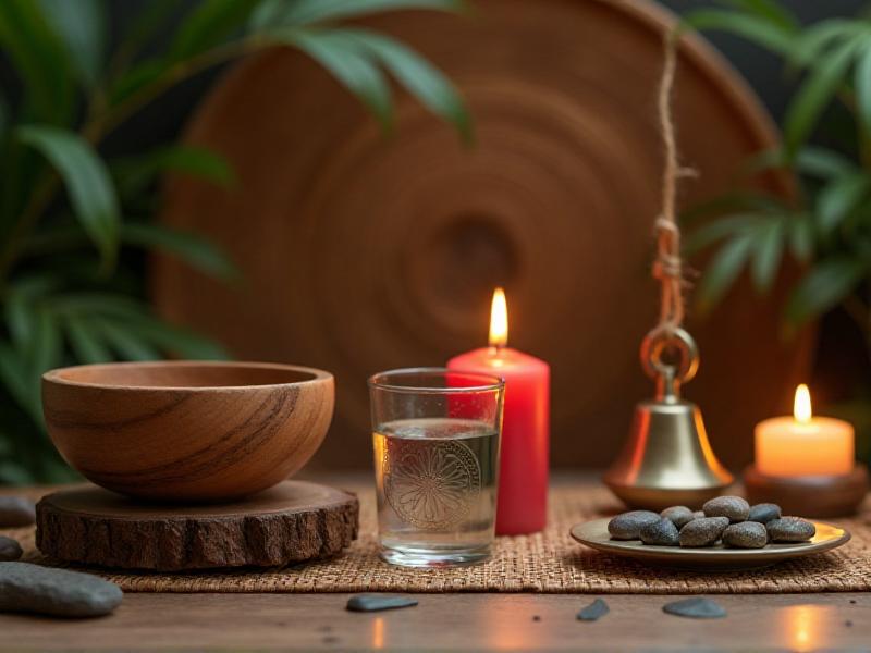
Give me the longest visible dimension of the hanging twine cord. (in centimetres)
19.7
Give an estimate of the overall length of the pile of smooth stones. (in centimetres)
11.4
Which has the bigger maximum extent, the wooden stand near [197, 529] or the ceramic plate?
wooden stand
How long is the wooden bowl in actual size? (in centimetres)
15.5
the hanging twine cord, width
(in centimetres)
0.7
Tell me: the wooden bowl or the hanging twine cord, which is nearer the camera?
wooden bowl
